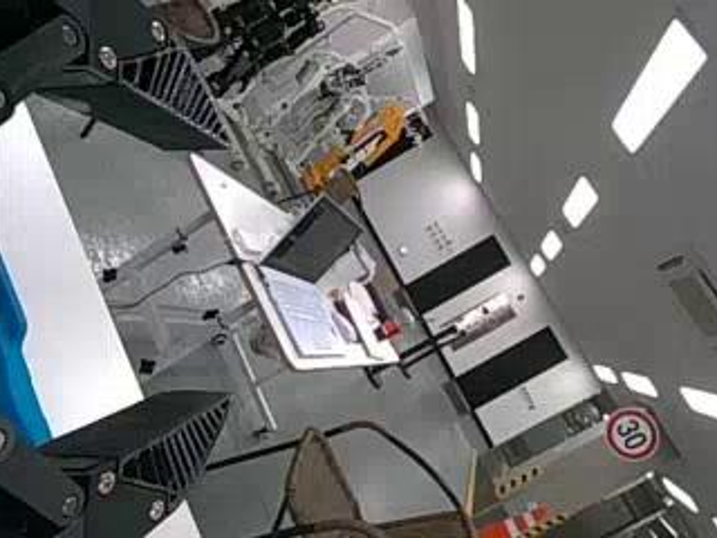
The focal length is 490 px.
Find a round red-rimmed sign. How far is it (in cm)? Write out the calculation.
Location: (632, 436)
Endpoints: (608, 434), (659, 434)
Span in pixels = 659 - 608 = 51 px
Real span ≈ 46.3 cm
Distance = focal length * real span / span in pixels = 490 * 46.3 / 51 = 444.8 cm
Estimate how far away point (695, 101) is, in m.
2.75
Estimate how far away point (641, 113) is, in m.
3.11
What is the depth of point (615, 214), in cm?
466.5
